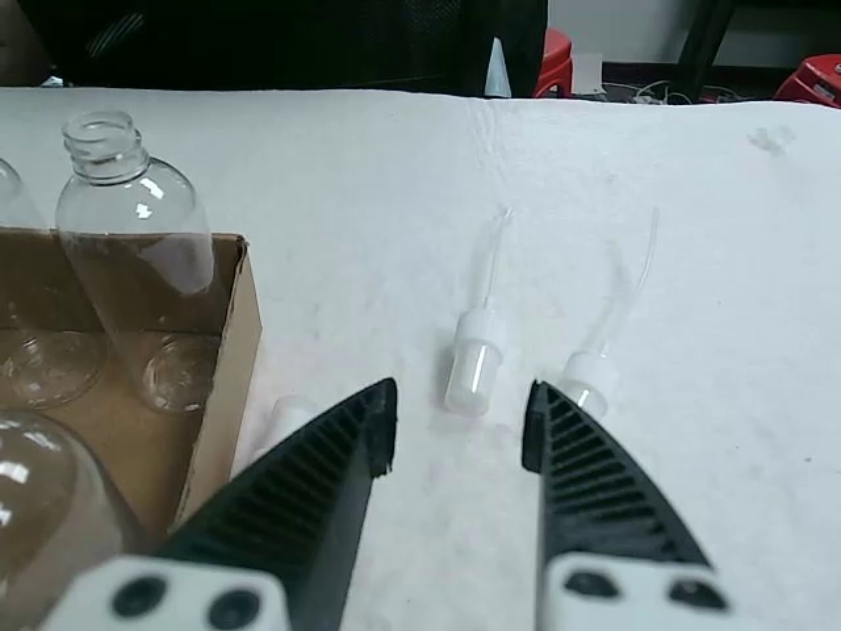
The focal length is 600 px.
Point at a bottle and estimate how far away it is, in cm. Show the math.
Location: (129, 216)
Edge pixels: (87, 289), (207, 229)
Size in pixels = sqrt((207 - 87)**2 + (289 - 229)**2) = 134 px
Actual size ~ 4.0 cm
Depth = focal length * actual size / size in pixels = 600 * 4.0 / 134 = 17.9 cm
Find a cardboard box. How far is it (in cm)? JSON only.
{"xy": [167, 460], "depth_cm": 23.6}
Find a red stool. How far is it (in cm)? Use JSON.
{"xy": [559, 55], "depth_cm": 126.8}
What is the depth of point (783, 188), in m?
0.38
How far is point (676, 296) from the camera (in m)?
0.31
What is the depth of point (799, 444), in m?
0.24
